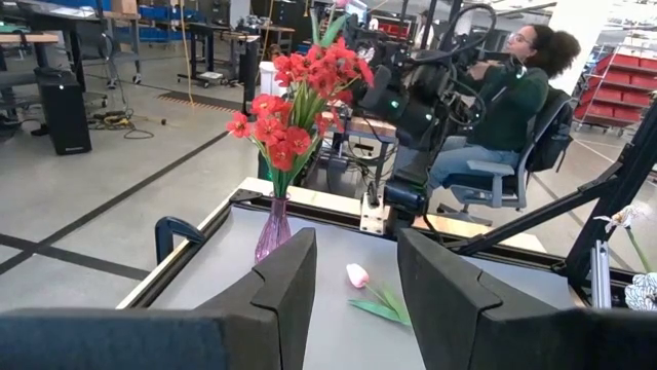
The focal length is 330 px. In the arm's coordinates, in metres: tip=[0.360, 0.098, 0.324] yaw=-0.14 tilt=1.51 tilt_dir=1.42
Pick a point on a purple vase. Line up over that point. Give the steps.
Purple vase: pixel (273, 228)
Where the gripper would land: below the image
Error right in the image ≈ -0.078 m
Error up in the image ≈ 0.371 m
Image right, in the arm's axes = (cos(yaw), sin(yaw)) = (cos(-0.14), sin(-0.14)) = (0.990, -0.140)
Image up, in the arm's axes = (-sin(yaw), cos(yaw)) = (0.140, 0.990)
Move = error right * image right + error up * image up = -0.078 * (0.990, -0.140) + 0.371 * (0.140, 0.990) = (-0.025, 0.378) m
Target = tip + move = (0.360, 0.098) + (-0.025, 0.378) = (0.335, 0.476) m
Length of the move = sqrt((-0.025)^2 + 0.378^2) = 0.379 m
Lined up to begin with (within 0.02 m)? 0.379 >= 0.02, so no
